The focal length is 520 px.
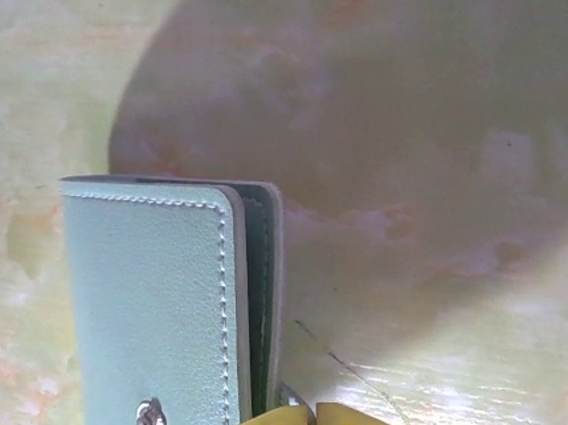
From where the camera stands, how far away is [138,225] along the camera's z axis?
108 millimetres

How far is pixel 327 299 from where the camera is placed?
14.1cm

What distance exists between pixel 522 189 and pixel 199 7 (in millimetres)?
96

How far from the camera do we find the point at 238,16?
0.138 meters

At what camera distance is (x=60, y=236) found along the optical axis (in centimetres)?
15.9

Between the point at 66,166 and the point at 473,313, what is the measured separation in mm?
123

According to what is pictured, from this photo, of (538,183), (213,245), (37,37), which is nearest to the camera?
(213,245)

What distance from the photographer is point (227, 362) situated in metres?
0.098

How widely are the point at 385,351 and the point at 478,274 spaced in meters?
0.033

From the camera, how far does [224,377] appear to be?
9.9cm

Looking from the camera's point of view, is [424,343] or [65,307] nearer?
[424,343]

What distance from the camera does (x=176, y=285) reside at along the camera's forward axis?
0.102m

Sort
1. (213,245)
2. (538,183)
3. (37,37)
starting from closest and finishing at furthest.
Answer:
(213,245), (538,183), (37,37)

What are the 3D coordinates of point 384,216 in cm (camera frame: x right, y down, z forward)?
(2.7, 0.1, 13.5)

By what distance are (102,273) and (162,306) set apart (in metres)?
0.021

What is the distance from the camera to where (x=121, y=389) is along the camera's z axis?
0.118 metres

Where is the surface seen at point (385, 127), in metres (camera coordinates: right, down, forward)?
(0.026, -0.022, 0.132)

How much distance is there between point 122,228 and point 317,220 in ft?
0.169

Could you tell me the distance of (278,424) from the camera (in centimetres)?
8.0

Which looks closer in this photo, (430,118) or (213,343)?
(213,343)

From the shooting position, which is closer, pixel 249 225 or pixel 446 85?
pixel 249 225

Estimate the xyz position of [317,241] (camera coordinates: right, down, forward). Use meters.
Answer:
(0.009, 0.008, 0.140)
